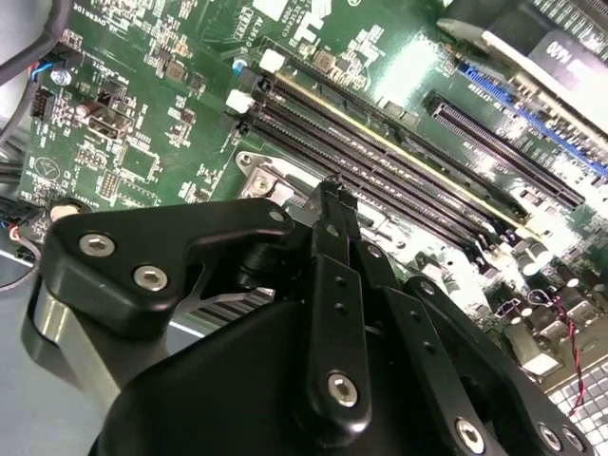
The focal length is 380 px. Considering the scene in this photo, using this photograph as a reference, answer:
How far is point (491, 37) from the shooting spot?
0.091m

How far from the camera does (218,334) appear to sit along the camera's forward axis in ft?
0.239

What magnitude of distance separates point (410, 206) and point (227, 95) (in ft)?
0.342

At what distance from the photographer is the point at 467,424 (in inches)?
2.63

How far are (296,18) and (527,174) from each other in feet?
0.402

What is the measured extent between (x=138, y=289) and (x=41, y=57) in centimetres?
12.7

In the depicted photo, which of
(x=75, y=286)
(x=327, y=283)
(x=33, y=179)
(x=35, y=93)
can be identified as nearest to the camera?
(x=75, y=286)

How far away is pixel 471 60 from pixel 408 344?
9.6cm

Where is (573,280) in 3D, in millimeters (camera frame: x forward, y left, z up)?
(200, -146, -29)

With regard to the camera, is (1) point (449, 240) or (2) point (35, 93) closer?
(2) point (35, 93)

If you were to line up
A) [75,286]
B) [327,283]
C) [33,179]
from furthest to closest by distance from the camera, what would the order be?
[33,179] > [327,283] > [75,286]

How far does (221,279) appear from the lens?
0.346 feet

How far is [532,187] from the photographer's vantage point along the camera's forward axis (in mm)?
183

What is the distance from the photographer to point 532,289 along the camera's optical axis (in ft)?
0.693

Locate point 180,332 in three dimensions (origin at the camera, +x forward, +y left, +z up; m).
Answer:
(0.235, 0.076, -0.066)

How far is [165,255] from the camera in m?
0.078

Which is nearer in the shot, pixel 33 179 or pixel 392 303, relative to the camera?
pixel 392 303

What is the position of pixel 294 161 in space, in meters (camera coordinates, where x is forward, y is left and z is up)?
(0.182, 0.004, 0.031)

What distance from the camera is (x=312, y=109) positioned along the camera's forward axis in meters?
0.164

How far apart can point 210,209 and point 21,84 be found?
0.153 m

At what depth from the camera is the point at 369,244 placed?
5.08 inches

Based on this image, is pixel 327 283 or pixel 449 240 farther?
pixel 449 240
